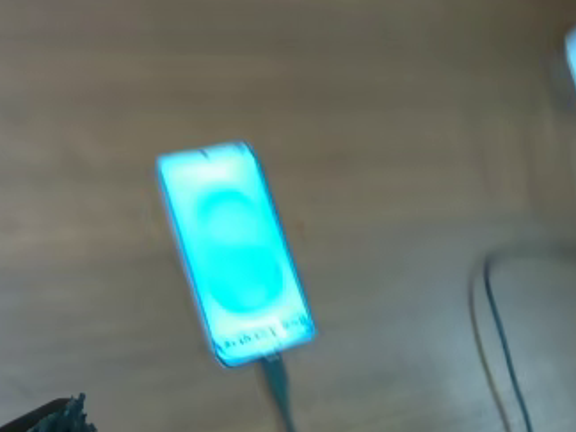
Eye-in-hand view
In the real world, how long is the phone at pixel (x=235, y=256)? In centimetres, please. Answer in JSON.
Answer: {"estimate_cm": 15.0}
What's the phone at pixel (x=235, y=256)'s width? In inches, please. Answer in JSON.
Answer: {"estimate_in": 2.8}
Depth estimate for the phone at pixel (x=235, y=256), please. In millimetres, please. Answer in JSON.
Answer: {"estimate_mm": 392}
